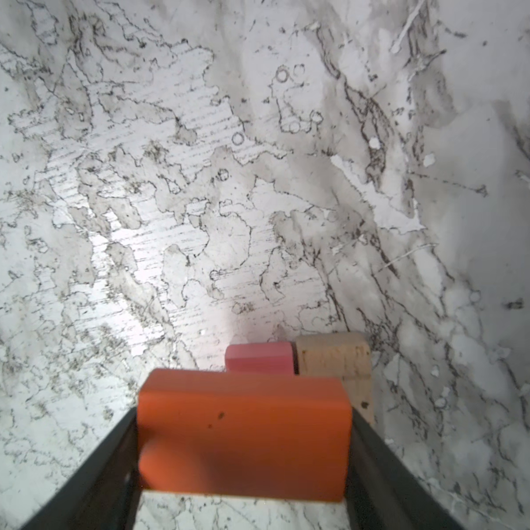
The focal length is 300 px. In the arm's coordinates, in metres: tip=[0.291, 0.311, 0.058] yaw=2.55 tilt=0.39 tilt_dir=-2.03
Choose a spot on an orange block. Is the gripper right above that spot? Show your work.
Orange block: at (251, 435)
Going straight down, the gripper lands at: (240, 423)
Gap right in the image ≈ 0.004 m
Gap up in the image ≈ 0.004 m
Image right, in the arm's axes = (cos(yaw), sin(yaw)) = (cos(2.55), sin(2.55)) = (-0.830, 0.558)
Image up, in the arm's axes = (-sin(yaw), cos(yaw)) = (-0.558, -0.830)
Move = gap right × image right + gap up × image up = 0.004 × (-0.830, 0.558) + 0.004 × (-0.558, -0.830) = (-0.006, -0.001) m
Goal = tip + move = (0.291, 0.311) + (-0.006, -0.001) = (0.285, 0.310) m
Distance to move = √((-0.006)² + (-0.001)²) = 0.006 m
Lined up (within 0.02 m)? 0.006 < 0.02, so yes
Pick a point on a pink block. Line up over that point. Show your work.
Pink block: at (269, 357)
Going straight down, the gripper lands at: (240, 423)
Gap right in the image ≈ 0.011 m
Gap up in the image ≈ 0.007 m
Image right, in the arm's axes = (cos(yaw), sin(yaw)) = (cos(2.55), sin(2.55)) = (-0.830, 0.558)
Image up, in the arm's axes = (-sin(yaw), cos(yaw)) = (-0.558, -0.830)
Move = gap right × image right + gap up × image up = 0.011 × (-0.830, 0.558) + 0.007 × (-0.558, -0.830) = (-0.013, 0.000) m
Goal = tip + move = (0.291, 0.311) + (-0.013, 0.000) = (0.278, 0.311) m
Distance to move = √((-0.013)² + 0.000²) = 0.013 m
Lined up before the move (within 0.02 m)? 0.013 < 0.02, so yes
